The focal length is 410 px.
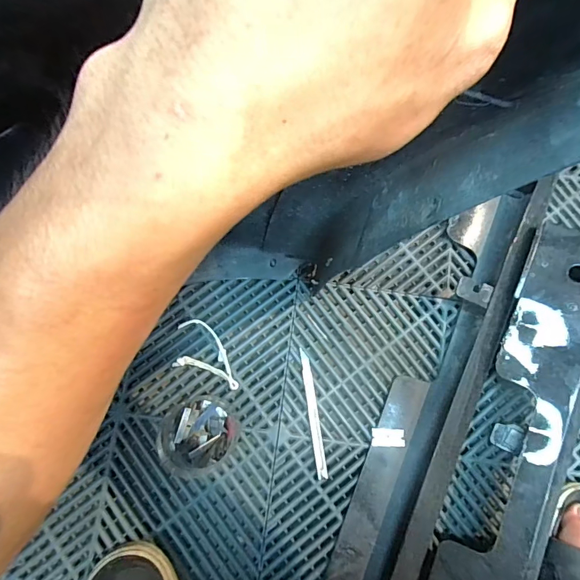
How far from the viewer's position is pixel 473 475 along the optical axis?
0.508 meters

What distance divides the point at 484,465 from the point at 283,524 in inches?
10.26

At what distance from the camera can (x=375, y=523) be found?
48.5 centimetres

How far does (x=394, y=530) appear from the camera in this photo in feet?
1.587

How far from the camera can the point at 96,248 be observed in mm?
92

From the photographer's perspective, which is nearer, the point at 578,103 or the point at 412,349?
the point at 578,103

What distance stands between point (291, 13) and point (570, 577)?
1.902 ft

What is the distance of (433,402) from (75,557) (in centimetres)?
47.1

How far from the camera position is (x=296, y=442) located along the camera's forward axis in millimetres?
507

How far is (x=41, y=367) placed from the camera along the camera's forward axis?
0.104 m

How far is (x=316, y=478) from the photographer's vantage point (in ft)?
1.627

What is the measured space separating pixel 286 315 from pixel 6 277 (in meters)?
0.446

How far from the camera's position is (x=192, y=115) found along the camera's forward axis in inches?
3.33

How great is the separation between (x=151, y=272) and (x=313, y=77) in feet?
0.187

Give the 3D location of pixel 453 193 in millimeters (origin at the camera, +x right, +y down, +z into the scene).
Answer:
(95, -56, 235)

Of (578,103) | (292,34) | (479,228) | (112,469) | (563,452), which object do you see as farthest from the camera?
(479,228)

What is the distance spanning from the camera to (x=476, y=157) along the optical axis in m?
0.225

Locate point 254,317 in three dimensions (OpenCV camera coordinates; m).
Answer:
(-0.047, 0.036, 0.534)

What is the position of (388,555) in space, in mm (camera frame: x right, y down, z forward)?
(116, 312, 477)

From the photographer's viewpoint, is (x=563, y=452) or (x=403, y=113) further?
(x=563, y=452)

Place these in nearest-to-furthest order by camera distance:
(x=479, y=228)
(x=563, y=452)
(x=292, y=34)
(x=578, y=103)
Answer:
1. (x=292, y=34)
2. (x=578, y=103)
3. (x=563, y=452)
4. (x=479, y=228)

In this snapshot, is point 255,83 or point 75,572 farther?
point 75,572
